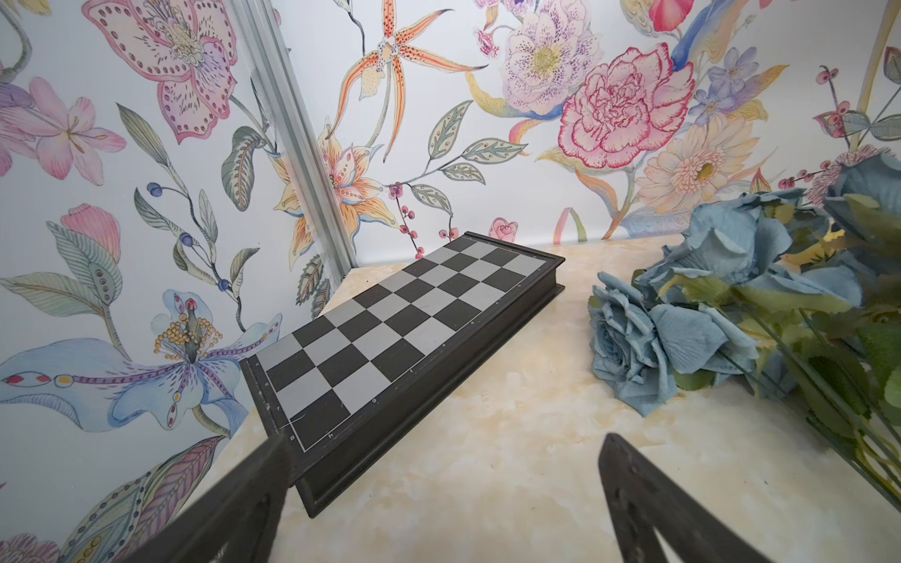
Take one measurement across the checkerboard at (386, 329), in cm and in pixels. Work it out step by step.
Real size ≈ 30.7 cm
Edges: (265, 424), (500, 242)
Size in the image = √((500 − 265)² + (424 − 242)²) = 297 px
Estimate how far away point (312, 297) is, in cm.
49.4
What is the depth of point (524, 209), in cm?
48.3
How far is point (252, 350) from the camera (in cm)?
37.9
